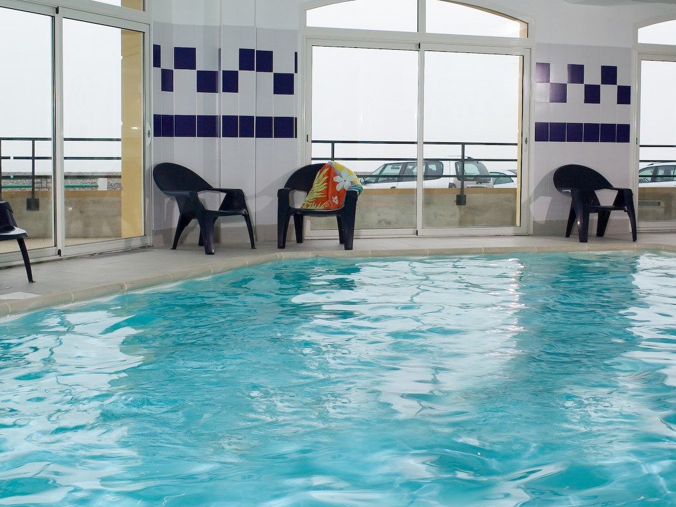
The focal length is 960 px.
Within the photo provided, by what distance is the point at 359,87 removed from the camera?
933cm

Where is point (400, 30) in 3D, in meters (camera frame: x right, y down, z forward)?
(0.60, -2.13, 9.22)

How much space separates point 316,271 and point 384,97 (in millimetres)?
2735

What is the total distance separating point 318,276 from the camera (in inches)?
277

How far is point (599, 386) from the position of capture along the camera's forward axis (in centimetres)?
387

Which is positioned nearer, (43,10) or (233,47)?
(43,10)

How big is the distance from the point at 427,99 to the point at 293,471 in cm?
698

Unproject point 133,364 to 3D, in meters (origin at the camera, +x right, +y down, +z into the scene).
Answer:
(-0.90, 0.49, 4.34)

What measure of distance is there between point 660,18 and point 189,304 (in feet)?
21.0

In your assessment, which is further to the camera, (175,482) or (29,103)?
(29,103)

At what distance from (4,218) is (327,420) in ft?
11.3

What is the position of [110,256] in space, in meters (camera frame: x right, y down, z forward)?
(-1.80, 0.02, 7.82)

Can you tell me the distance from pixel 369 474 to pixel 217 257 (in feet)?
16.1

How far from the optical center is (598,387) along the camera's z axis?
152 inches

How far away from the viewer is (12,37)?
279 inches

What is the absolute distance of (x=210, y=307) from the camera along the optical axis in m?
5.76

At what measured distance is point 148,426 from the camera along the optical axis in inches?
135

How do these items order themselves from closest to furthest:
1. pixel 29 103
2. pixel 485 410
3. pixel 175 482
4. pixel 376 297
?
pixel 175 482 < pixel 485 410 < pixel 376 297 < pixel 29 103

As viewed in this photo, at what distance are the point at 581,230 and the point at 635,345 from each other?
452cm

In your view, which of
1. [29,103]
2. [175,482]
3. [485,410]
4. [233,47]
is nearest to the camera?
[175,482]

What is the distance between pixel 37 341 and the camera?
479cm

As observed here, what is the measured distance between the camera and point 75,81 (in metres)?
7.73

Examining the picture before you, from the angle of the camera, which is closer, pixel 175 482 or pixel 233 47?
pixel 175 482
